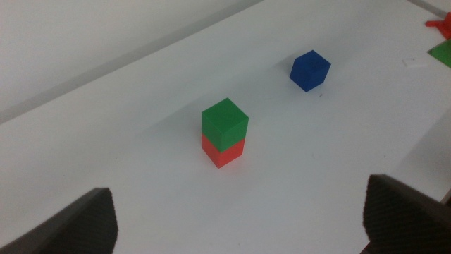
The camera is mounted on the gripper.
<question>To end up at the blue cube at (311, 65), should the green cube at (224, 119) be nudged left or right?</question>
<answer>right</answer>
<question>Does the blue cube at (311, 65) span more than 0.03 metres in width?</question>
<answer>yes</answer>
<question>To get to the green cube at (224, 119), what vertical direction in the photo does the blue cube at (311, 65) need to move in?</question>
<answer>down</answer>
